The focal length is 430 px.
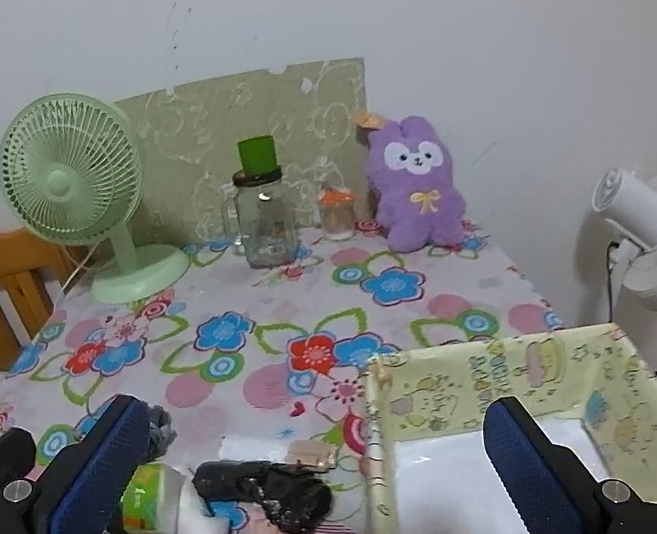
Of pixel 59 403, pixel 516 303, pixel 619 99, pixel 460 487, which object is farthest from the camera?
pixel 619 99

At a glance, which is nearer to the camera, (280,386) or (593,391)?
(593,391)

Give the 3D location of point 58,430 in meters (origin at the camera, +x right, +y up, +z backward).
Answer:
(-0.282, -0.169, -0.356)

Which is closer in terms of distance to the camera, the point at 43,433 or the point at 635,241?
the point at 43,433

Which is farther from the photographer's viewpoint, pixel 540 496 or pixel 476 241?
pixel 476 241

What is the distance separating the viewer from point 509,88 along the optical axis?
0.653 meters

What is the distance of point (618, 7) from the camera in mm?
569

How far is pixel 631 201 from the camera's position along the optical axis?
0.576 m

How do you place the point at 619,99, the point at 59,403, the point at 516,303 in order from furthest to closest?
the point at 619,99, the point at 516,303, the point at 59,403

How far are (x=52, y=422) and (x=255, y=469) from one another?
0.269m

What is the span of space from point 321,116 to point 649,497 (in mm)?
657

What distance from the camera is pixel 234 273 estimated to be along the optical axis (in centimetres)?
62.1

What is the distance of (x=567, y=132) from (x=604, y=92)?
127mm

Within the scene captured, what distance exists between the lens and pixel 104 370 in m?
0.440

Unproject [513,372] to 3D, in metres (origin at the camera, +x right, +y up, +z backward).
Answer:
(0.132, -0.074, -0.276)

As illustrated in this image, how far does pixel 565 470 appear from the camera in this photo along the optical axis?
7.5cm

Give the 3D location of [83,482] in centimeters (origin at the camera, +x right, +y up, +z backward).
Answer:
(-5.1, -4.5, -7.0)

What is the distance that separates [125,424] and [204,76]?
2.125 ft

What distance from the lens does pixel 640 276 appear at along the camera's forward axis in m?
0.622

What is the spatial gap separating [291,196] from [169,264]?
236 mm

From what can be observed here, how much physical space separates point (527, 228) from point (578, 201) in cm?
13.3

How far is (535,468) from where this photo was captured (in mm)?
82

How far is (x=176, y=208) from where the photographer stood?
71.6 cm
